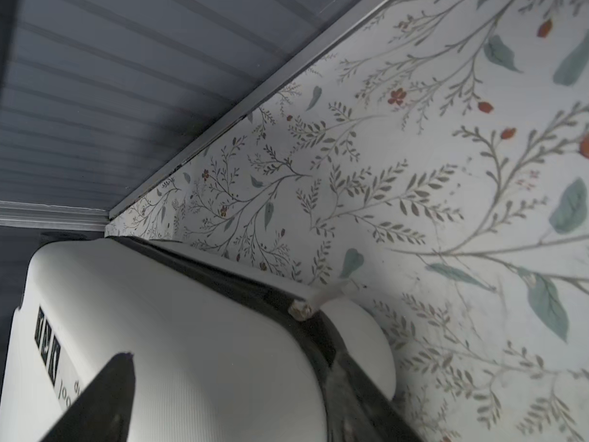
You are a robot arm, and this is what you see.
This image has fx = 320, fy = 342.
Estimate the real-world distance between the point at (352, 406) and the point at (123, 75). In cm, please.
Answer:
Approximately 42.0 cm.
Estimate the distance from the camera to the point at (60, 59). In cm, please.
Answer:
Approximately 31.7 cm.
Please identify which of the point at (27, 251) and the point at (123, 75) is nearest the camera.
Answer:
The point at (123, 75).
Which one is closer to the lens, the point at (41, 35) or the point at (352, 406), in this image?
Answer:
The point at (352, 406).
